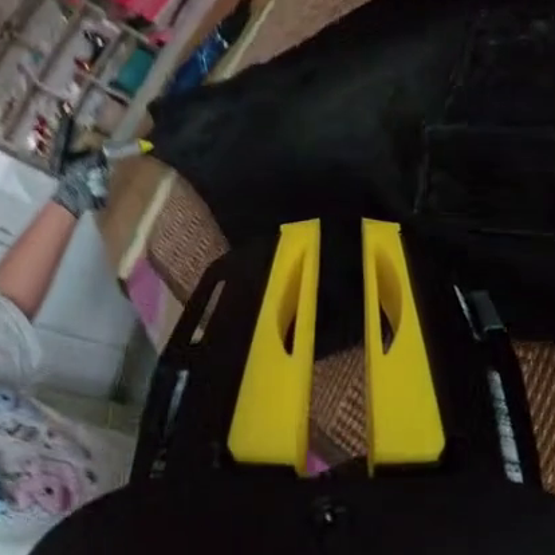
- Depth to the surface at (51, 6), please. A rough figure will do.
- 276 centimeters.
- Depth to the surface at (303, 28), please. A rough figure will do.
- 69 centimeters.
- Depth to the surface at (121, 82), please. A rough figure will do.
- 327 centimeters.
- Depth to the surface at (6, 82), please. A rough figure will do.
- 285 centimeters.
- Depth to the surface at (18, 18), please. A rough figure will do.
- 256 centimeters.
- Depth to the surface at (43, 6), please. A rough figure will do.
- 273 centimeters.
